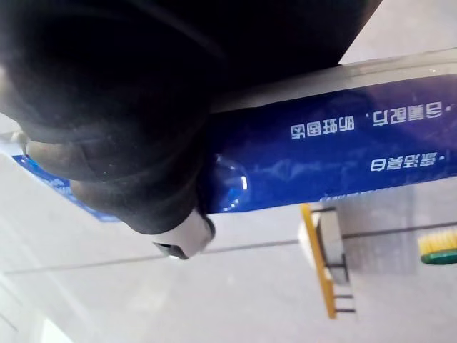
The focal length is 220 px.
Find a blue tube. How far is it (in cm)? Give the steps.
Pixel: (335, 153)
Edge pixels: (322, 94), (340, 195)
Apparent size = √((340 − 322)² + (195 − 94)²) = 103 px
Real size ≈ 3.8 cm
Distance = focal length × real size / apparent size = 220 × 3.8 / 103 = 8.1 cm
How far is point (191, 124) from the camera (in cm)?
6.6
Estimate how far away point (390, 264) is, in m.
0.50
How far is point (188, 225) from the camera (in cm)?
8.6
